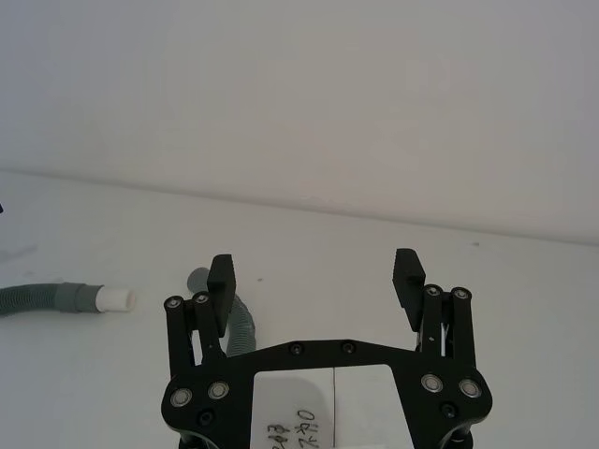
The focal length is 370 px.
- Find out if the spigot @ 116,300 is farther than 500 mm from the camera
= No
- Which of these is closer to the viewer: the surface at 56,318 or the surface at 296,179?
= surface at 56,318
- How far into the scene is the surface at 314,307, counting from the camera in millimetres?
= 371
